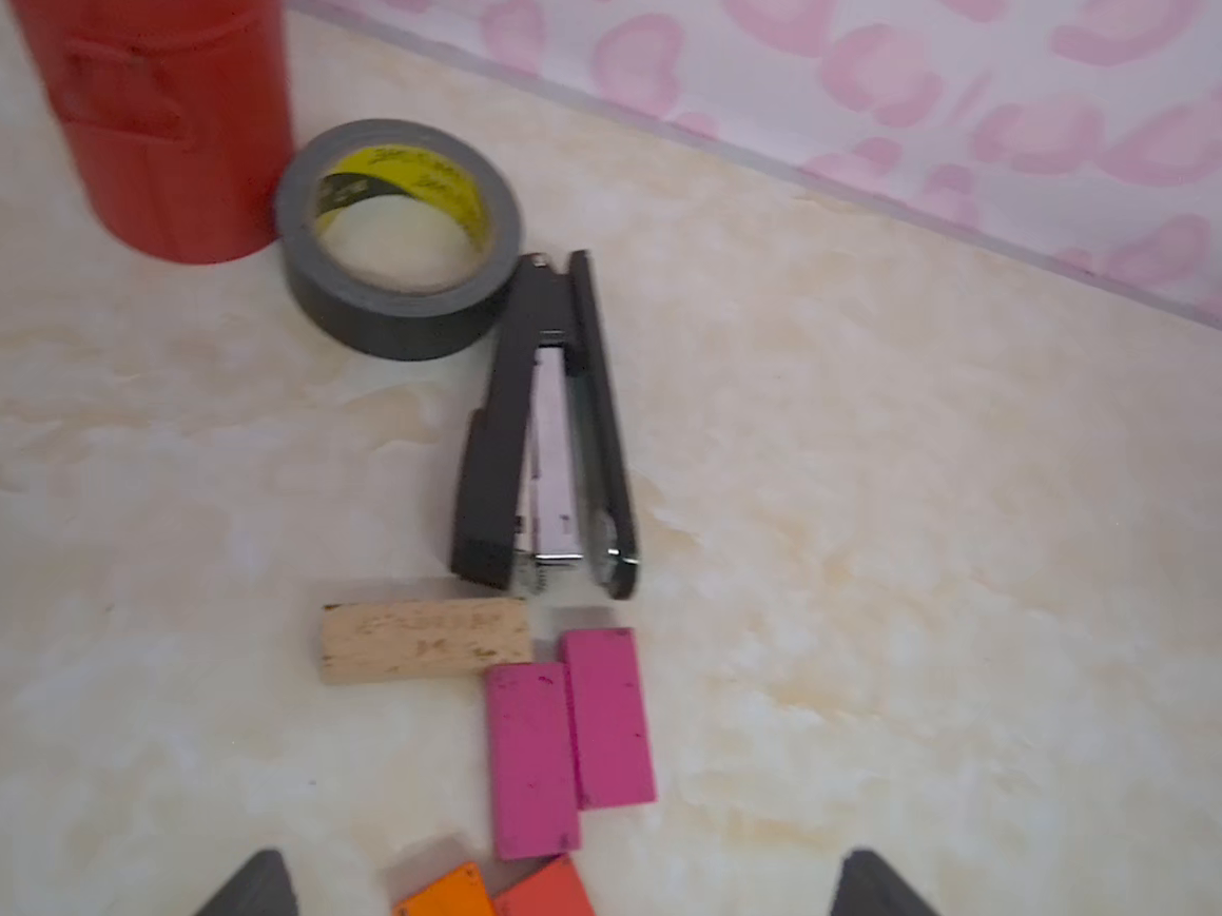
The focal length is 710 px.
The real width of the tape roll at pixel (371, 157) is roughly 10.2cm.
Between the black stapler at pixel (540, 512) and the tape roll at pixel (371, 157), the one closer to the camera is the black stapler.
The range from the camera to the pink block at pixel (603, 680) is 26.5cm.
